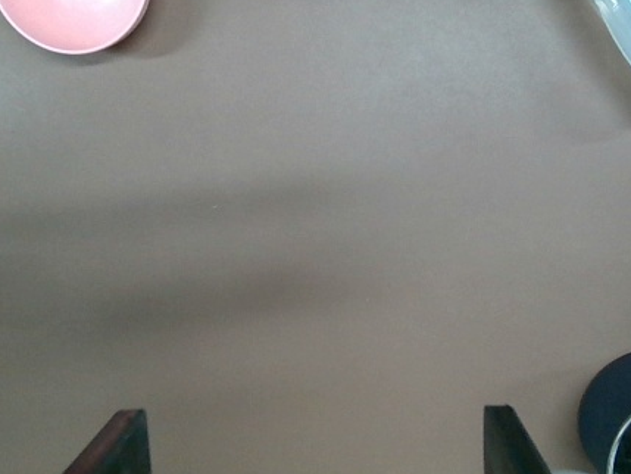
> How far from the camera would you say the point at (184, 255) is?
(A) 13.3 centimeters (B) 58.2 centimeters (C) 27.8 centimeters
(B) 58.2 centimeters
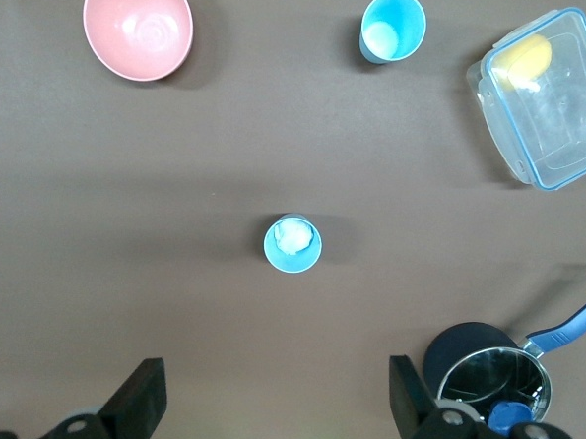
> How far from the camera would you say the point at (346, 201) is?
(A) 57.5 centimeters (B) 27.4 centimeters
(A) 57.5 centimeters
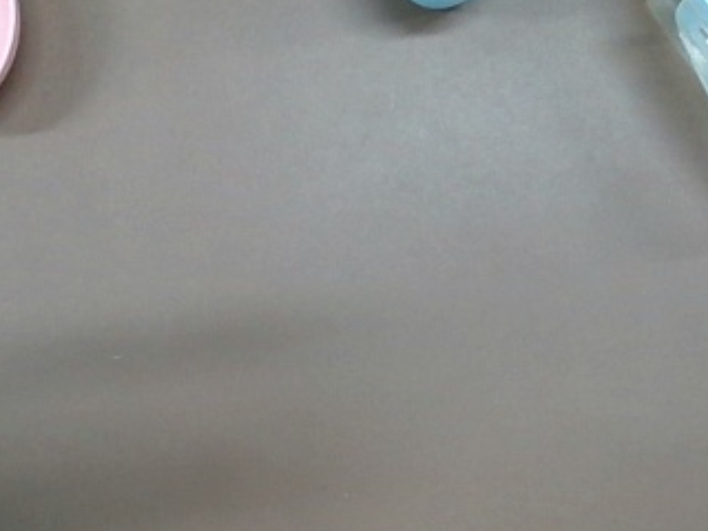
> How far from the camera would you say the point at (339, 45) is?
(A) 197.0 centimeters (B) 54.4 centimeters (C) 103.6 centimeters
(B) 54.4 centimeters
